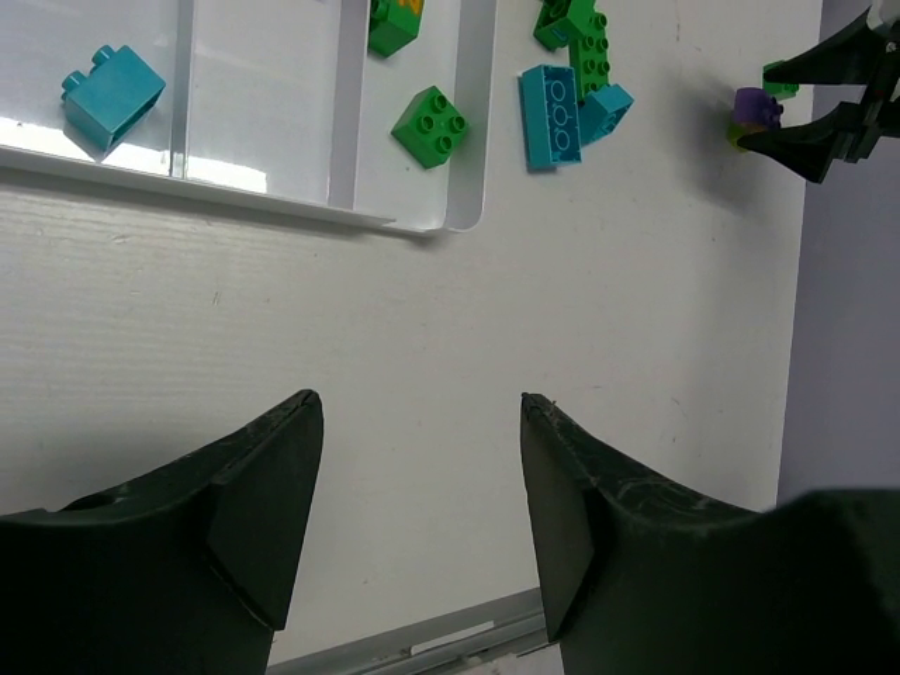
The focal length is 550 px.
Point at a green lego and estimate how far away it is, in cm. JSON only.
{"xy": [432, 127], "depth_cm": 31.3}
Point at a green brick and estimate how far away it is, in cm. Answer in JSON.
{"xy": [588, 55], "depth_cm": 40.2}
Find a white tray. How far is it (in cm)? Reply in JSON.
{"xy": [273, 118], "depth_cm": 28.2}
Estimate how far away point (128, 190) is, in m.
0.250
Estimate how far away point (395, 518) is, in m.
0.347
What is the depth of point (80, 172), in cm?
22.5
